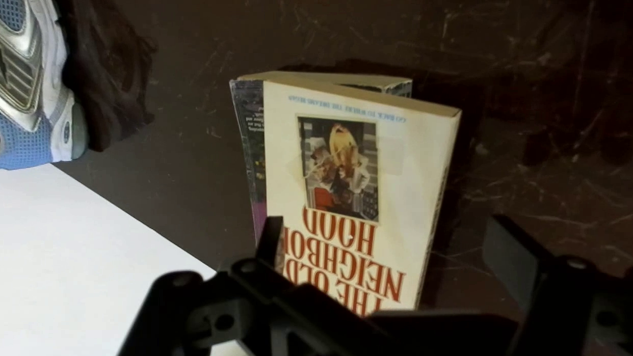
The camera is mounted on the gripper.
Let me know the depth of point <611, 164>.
Maybe 17.5 centimeters.

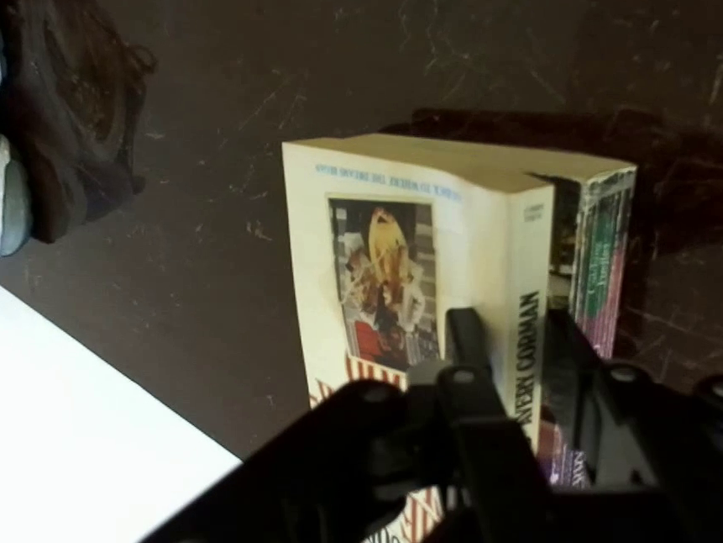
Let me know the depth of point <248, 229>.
Maybe 32.0 centimeters.

